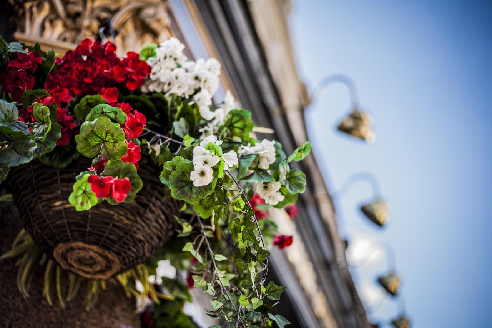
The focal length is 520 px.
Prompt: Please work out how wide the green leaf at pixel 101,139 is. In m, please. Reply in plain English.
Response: The green leaf at pixel 101,139: about 0.087 meters.

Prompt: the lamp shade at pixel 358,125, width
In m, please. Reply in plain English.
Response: Around 0.240 meters, I'd say.

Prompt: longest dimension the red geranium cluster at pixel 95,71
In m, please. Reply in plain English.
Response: About 0.205 meters, I think.

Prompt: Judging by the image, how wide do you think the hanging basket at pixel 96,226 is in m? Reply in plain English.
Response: It's about 0.320 meters across.

